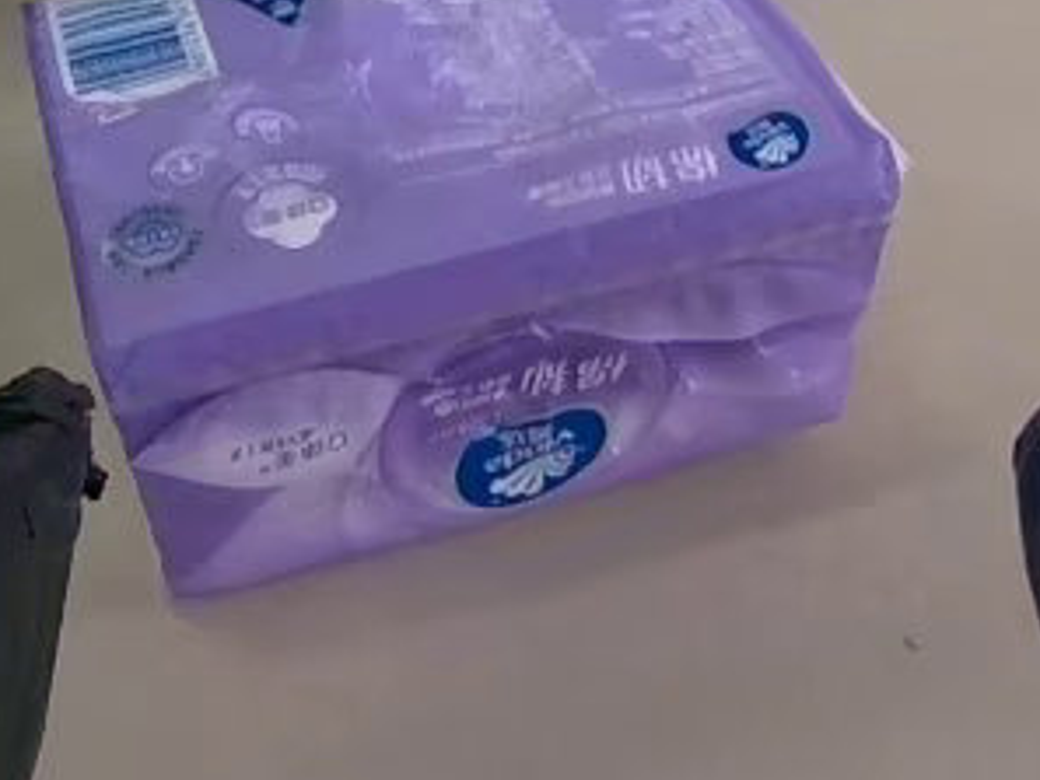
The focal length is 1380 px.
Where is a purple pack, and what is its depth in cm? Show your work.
Location: (484, 218)
Edge pixels: (87, 307), (865, 113)
Size in the image = √((865 - 87)² + (307 - 113)²) = 802 px
True size ≈ 11.8 cm
Depth = focal length × true size / size in the image = 1380 × 11.8 / 802 = 20.3 cm
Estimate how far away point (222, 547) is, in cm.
20.8
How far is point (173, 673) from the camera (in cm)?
21.2
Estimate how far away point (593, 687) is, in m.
0.21
